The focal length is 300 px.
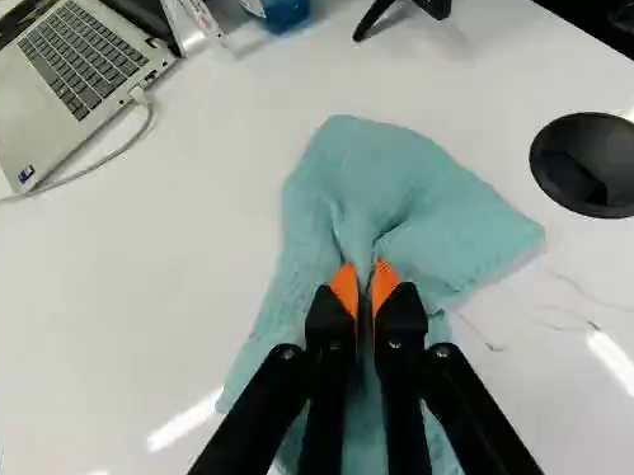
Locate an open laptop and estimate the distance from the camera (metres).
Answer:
[78,59], 0.416 metres

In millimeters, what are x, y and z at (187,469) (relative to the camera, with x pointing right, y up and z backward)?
(-80, -146, -210)

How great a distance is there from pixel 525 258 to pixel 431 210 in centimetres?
7.0

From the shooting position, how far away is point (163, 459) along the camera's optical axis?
21.8 cm

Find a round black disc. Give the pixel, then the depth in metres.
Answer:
(599,167), 0.186 metres

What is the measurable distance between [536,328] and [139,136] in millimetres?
396

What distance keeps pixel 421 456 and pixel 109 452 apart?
0.777 feet

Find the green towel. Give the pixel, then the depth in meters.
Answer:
(383, 178), 0.219 meters

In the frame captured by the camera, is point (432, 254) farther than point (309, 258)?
No

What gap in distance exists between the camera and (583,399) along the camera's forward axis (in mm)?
151

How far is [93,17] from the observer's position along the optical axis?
44.8 cm

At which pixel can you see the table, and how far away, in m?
(111,301), 0.277 m

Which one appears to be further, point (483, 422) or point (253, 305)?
point (253, 305)

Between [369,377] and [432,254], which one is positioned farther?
[432,254]

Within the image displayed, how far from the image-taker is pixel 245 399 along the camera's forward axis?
0.11m

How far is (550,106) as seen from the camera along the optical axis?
8.38 inches

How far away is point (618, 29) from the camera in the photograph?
0.752 ft

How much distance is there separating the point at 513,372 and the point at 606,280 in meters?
0.08

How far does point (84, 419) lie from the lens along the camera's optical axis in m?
0.25

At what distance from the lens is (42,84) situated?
16.58 inches

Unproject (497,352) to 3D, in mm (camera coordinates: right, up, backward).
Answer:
(109, -70, -173)
